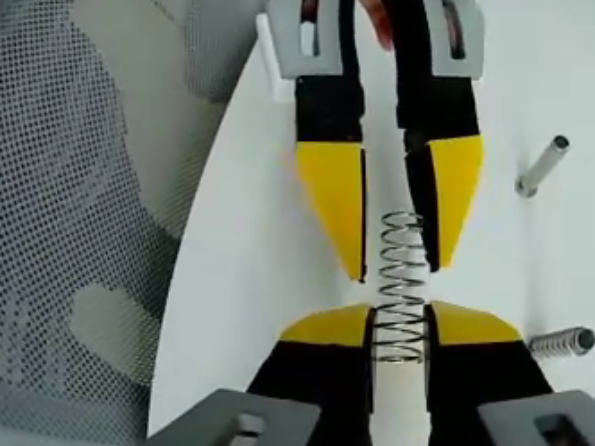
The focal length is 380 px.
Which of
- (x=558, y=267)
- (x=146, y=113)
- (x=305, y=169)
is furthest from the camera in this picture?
(x=146, y=113)

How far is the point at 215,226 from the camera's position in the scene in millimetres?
244

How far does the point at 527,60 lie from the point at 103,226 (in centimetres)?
36.6

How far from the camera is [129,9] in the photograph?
0.221 metres

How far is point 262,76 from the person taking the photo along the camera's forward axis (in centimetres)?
28.9

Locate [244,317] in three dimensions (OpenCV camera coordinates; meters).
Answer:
(-0.033, 0.056, 0.219)

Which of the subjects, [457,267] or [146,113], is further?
[146,113]

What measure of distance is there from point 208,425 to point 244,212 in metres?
0.190

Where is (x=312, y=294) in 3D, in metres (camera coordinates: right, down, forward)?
(0.008, 0.042, 0.220)

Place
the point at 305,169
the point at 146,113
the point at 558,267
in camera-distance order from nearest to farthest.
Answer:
the point at 305,169 → the point at 558,267 → the point at 146,113

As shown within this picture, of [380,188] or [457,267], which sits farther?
[380,188]

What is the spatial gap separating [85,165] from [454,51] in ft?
0.716

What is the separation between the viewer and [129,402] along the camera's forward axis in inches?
8.35

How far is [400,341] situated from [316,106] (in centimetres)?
8.1

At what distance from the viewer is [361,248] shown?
0.404 feet

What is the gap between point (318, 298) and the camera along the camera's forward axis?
21.9 centimetres

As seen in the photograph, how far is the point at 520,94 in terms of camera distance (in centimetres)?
25.6

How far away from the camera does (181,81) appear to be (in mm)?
269

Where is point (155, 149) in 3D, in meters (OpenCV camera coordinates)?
(-0.105, -0.047, 0.258)

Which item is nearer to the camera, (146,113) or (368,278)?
(368,278)

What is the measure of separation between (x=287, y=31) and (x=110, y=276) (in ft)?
0.635

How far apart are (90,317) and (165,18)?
0.709ft

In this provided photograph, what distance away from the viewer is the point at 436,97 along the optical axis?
0.391ft
